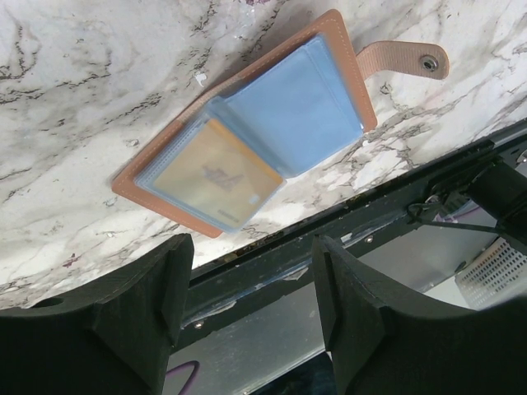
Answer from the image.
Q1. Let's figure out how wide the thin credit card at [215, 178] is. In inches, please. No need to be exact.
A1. 2in

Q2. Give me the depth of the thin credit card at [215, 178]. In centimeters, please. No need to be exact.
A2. 21cm

